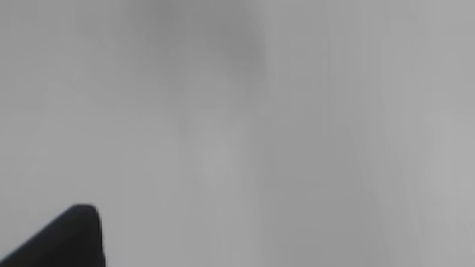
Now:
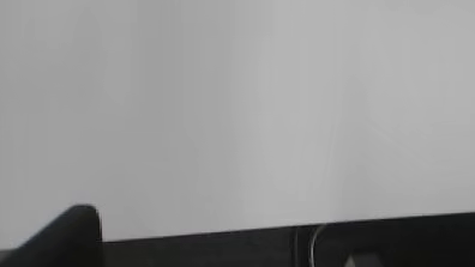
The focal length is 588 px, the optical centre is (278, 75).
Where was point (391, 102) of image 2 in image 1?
out of view
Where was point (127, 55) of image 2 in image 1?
out of view
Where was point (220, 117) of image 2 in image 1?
out of view
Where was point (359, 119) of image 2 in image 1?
out of view
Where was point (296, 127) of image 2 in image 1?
out of view
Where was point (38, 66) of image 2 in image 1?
out of view
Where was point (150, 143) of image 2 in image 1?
out of view
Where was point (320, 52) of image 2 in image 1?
out of view
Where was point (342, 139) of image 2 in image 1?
out of view
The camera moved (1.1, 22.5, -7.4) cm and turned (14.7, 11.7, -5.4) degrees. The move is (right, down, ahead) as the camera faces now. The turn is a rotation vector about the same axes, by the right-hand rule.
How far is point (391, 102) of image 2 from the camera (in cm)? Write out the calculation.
Match in image 1: out of view, so can't triangulate
Depth by eye ≈ 29.6 cm
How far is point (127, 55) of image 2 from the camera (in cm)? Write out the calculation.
Match in image 1: out of view, so can't triangulate
Depth by eye ≈ 29.8 cm
